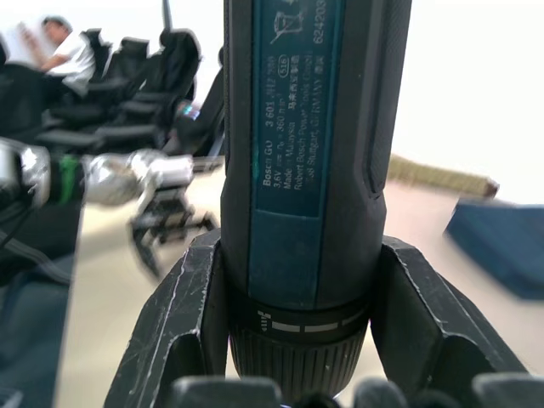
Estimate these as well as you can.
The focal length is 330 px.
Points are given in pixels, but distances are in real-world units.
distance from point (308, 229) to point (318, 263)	0.008 metres
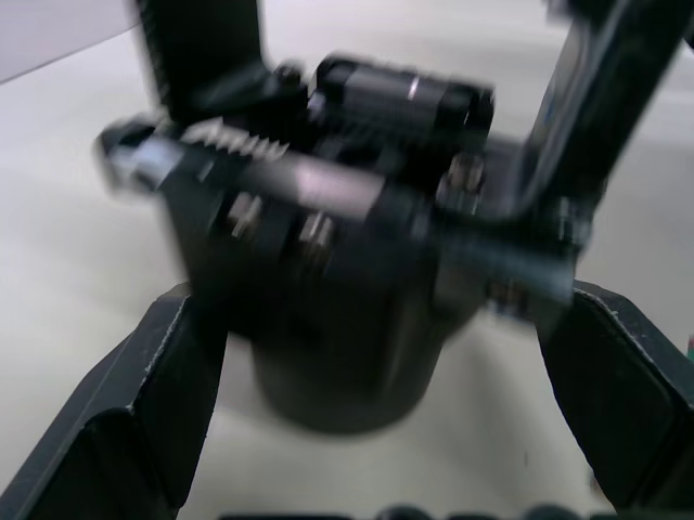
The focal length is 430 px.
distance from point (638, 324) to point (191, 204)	0.073 metres
